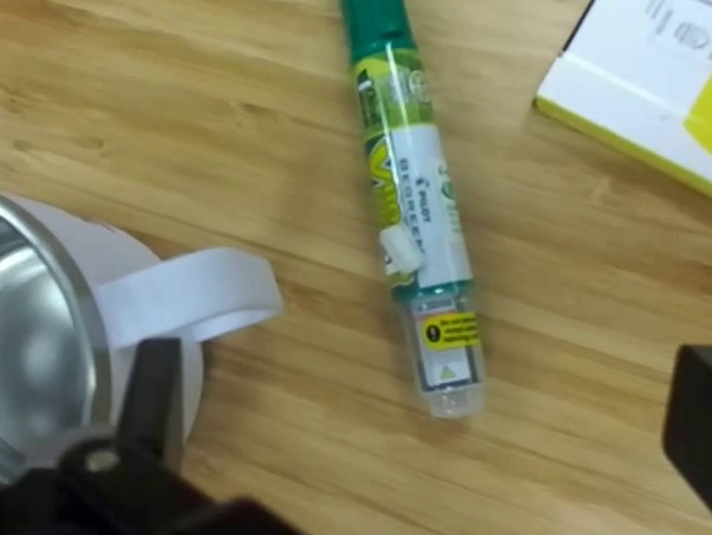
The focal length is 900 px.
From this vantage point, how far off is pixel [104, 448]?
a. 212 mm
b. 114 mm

b

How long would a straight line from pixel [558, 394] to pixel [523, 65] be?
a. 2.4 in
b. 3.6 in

b

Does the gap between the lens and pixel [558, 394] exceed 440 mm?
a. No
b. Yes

a

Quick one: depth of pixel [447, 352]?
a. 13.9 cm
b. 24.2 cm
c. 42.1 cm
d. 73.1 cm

b

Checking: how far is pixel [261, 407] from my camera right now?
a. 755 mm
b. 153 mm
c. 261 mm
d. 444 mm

c

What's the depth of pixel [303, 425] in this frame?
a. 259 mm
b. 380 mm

a

